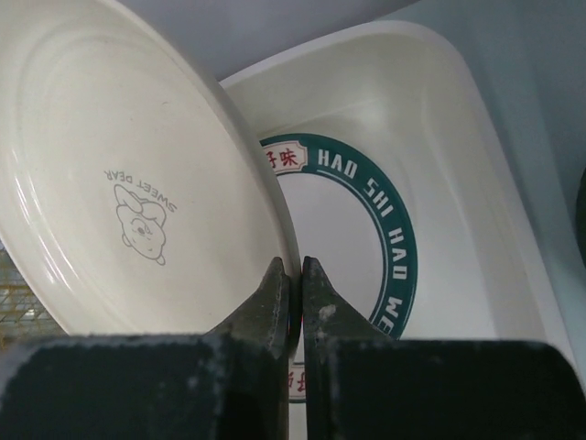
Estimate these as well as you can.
The point at (546, 19) sits twenty-six centimetres from the camera.
The distance from the camera to the point at (336, 247) is thirty centimetres.
The point at (506, 81) has a depth from the camera of twenty-seven centimetres.
The depth of the point at (496, 304) is twenty-five centimetres.
